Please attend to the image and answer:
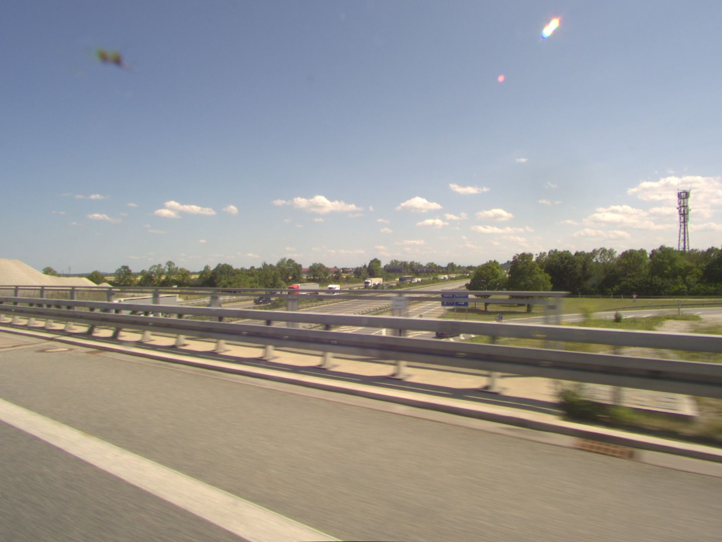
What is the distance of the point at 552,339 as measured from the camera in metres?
5.08

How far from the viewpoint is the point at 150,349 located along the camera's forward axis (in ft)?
29.1

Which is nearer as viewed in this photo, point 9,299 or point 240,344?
point 240,344

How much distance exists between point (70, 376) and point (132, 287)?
5.63 metres

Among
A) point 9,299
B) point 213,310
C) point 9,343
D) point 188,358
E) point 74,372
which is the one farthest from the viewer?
point 9,299

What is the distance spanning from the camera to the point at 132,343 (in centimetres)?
966

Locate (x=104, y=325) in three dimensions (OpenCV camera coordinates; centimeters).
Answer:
(-619, 125, 1049)

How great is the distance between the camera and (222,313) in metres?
8.35

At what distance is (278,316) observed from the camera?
7524 mm

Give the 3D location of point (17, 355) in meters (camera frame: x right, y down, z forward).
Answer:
(-6.86, 1.62, 8.63)

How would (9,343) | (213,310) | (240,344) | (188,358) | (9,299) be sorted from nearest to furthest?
(188,358) < (213,310) < (240,344) < (9,343) < (9,299)

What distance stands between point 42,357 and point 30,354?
18.0 inches

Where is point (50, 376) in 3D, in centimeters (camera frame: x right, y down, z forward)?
(-491, 160, 684)

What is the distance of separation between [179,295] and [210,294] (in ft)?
4.09

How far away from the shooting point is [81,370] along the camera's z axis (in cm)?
735

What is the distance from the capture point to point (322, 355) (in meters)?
7.92

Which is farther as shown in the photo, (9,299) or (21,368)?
(9,299)

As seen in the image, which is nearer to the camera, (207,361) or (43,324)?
(207,361)

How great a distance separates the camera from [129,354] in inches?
347

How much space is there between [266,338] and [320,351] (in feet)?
3.97

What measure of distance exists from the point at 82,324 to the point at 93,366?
652cm

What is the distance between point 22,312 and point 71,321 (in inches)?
119

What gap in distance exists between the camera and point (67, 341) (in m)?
10.5
